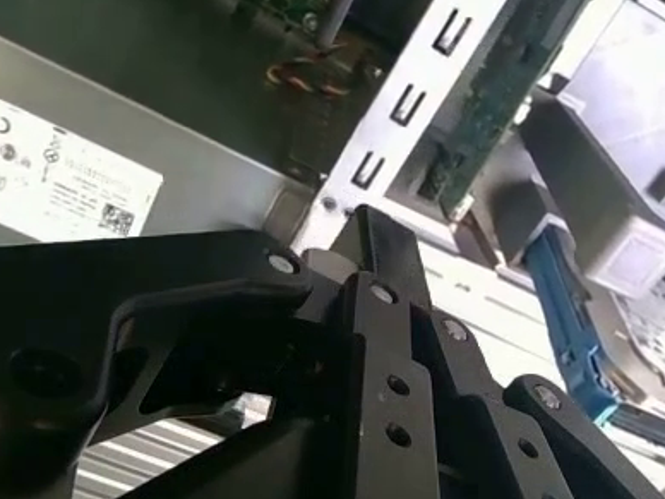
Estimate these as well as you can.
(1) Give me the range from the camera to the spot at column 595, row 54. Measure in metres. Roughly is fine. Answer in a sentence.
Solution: The camera is 0.34 m from the spot at column 595, row 54.
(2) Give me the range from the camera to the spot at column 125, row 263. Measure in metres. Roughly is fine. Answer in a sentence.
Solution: The camera is 0.09 m from the spot at column 125, row 263.
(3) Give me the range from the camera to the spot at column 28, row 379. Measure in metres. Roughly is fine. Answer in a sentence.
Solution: The camera is 0.07 m from the spot at column 28, row 379.
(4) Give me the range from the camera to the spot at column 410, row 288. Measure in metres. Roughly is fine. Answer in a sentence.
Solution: The camera is 0.13 m from the spot at column 410, row 288.
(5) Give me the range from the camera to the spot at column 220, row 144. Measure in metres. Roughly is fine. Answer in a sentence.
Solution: The camera is 0.21 m from the spot at column 220, row 144.
